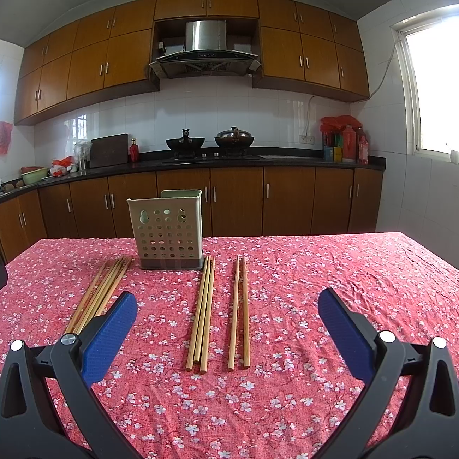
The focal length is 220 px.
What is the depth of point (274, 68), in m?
1.400
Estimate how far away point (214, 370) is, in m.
0.206
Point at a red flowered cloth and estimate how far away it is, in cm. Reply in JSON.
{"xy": [282, 407], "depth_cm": 15.8}
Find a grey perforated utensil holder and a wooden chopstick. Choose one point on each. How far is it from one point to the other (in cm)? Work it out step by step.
Grey perforated utensil holder: at (166, 224), depth ≈ 37.7 cm
Wooden chopstick: at (235, 293), depth ≈ 33.7 cm
Gap across the image ≈ 16.4 cm
Depth gap = 37.7 - 33.7 = 4.0 cm
Total distance = √(gap across the image² + depth gap²) = √(16.4² + 4.0²) = 16.9 cm
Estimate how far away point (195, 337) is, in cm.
24.9
